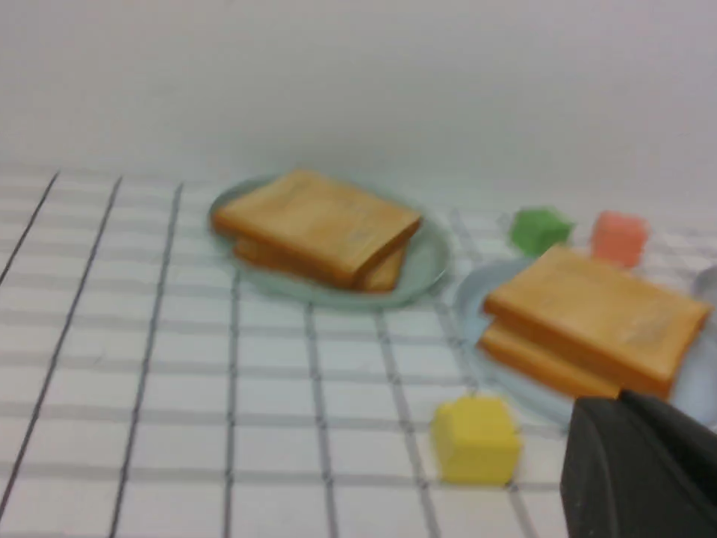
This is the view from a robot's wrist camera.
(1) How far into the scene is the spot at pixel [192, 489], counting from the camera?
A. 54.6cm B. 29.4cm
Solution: B
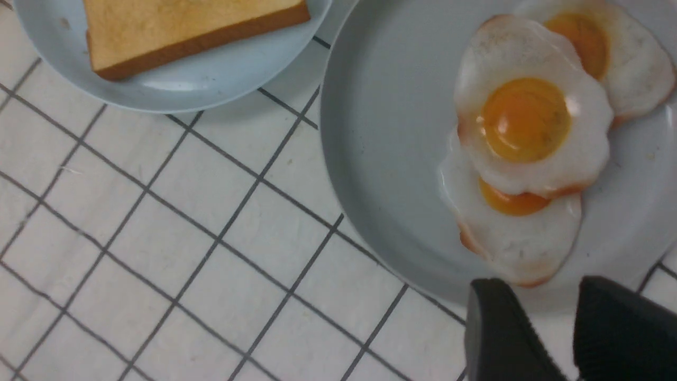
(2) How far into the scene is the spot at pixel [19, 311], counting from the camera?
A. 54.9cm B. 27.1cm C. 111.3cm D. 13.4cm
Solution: B
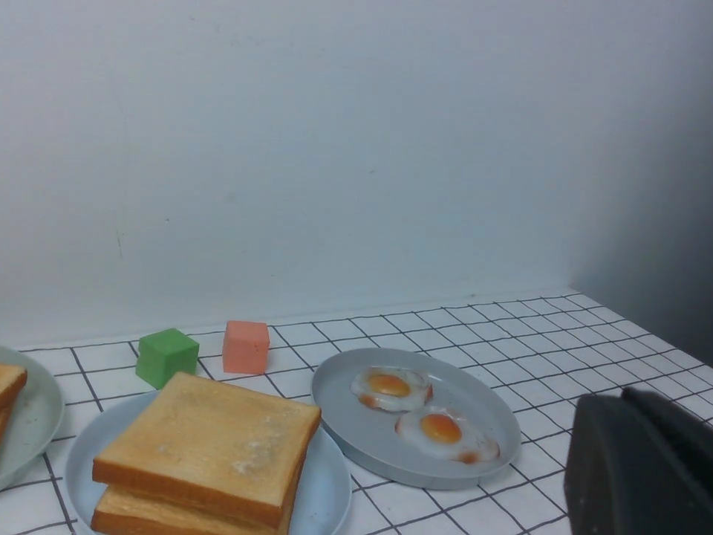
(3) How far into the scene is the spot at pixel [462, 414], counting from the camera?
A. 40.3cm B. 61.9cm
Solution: B
